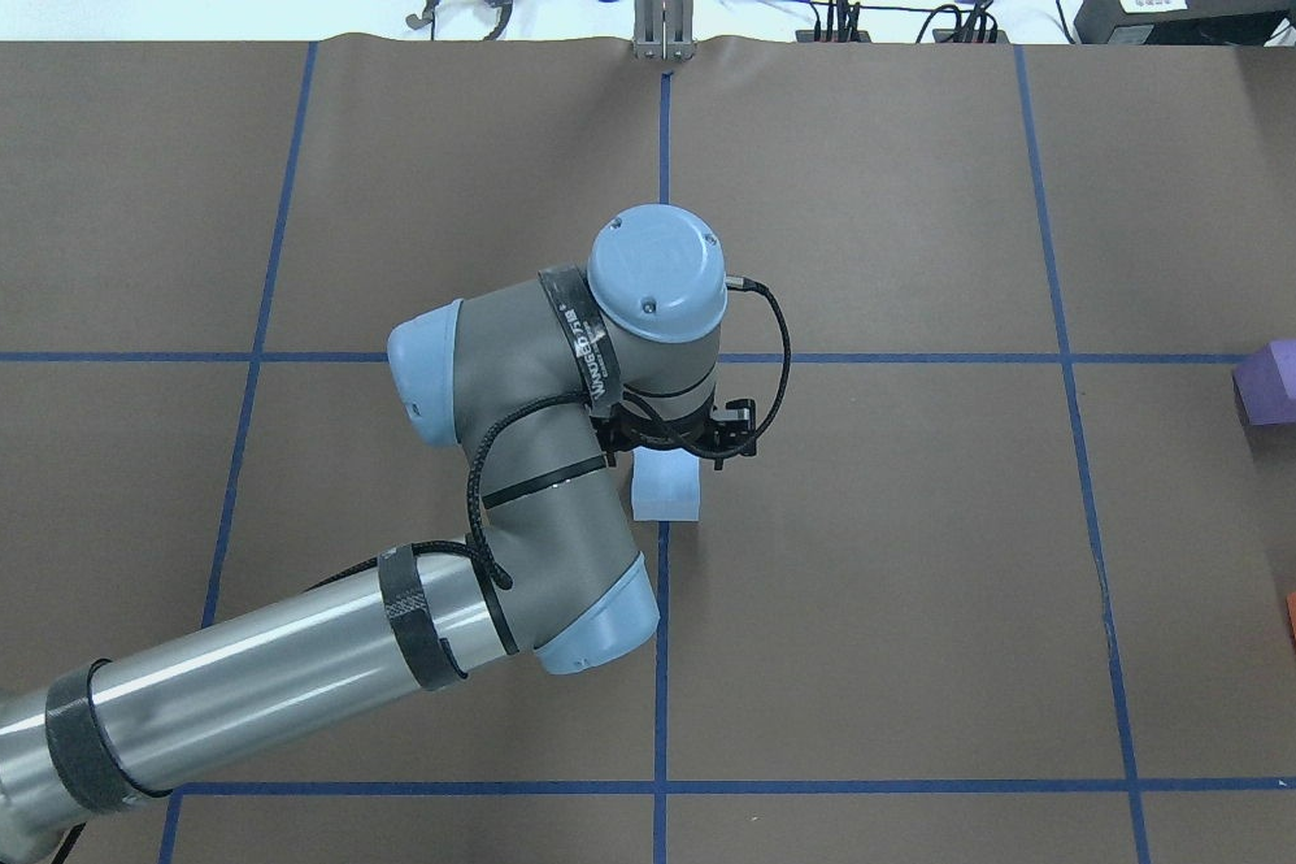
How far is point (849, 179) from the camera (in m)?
0.980
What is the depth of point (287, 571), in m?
0.819
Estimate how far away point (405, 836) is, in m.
0.740
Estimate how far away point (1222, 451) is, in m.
0.868
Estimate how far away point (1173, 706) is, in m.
0.789
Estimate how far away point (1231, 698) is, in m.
0.792
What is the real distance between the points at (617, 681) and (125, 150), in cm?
78.3
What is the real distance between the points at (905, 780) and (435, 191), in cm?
74.7
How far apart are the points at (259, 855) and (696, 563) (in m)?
0.431
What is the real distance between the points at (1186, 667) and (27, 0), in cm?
156.9
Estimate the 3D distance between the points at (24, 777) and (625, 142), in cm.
78.7
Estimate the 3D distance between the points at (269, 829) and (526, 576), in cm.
42.4
